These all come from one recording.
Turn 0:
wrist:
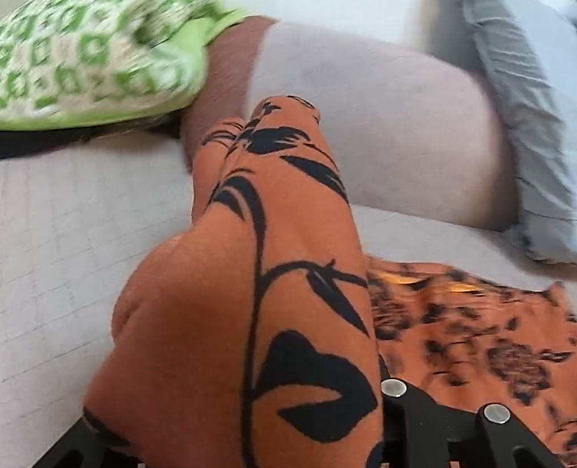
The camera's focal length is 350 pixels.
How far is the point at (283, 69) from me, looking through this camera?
Roughly 431mm from the viewpoint.
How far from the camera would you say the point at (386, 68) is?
It's about 451mm away.
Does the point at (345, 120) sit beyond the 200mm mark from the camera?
Yes
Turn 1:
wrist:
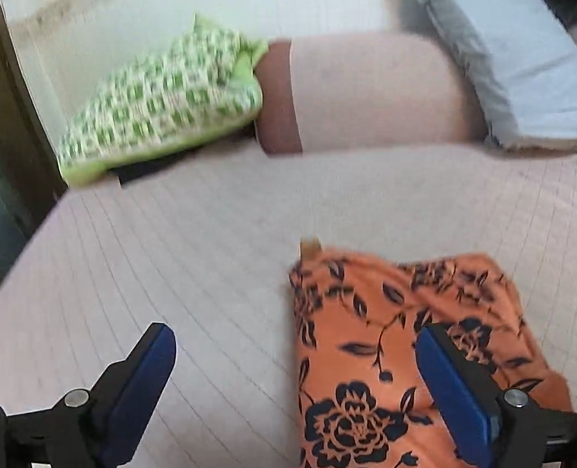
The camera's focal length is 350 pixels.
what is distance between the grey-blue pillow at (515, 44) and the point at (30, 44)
It comes to 1178mm.
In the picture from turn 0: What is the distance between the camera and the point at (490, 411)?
I'd estimate 62mm.
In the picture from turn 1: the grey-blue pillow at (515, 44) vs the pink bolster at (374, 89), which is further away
My answer is the pink bolster.
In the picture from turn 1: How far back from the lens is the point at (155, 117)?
It's roughly 623mm from the lens.
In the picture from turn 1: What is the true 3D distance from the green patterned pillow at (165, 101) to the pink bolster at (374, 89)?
I get 381mm.
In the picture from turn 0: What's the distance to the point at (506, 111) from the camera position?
420mm from the camera.
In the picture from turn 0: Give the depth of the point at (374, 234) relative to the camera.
Approximately 428mm.
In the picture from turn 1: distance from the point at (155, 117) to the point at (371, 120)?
The distance is about 411mm.
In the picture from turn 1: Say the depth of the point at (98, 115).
Around 646mm.
